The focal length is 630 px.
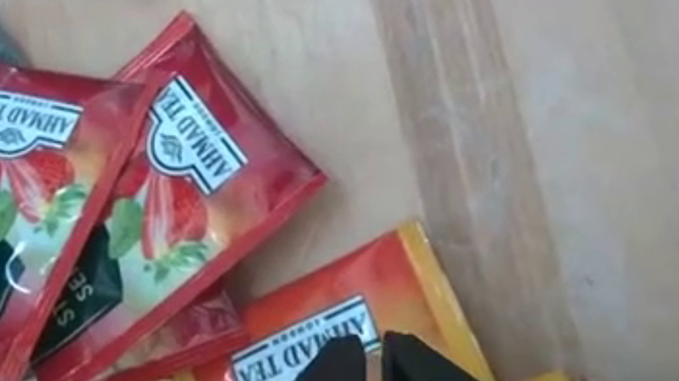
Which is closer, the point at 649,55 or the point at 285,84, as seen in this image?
the point at 649,55

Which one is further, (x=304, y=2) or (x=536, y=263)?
(x=304, y=2)

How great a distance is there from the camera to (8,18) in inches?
6.98

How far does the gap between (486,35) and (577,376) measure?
73 millimetres

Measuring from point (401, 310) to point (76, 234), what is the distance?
2.86 inches

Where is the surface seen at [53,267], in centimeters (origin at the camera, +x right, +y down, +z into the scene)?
(-6.3, 1.7, 13.4)

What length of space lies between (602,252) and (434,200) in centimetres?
3.5

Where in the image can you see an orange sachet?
(287, 360)

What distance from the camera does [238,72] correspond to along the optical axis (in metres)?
0.15

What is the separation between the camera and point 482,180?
0.13 meters

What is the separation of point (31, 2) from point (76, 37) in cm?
2.0

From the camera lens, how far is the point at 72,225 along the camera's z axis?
0.446 feet

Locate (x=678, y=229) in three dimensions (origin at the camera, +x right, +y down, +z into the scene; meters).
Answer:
(0.065, 0.008, 0.123)

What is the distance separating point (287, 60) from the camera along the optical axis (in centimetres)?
15.1

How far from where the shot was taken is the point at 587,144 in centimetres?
13.0

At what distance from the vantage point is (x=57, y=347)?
13.5cm

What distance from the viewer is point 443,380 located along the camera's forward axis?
0.08 metres
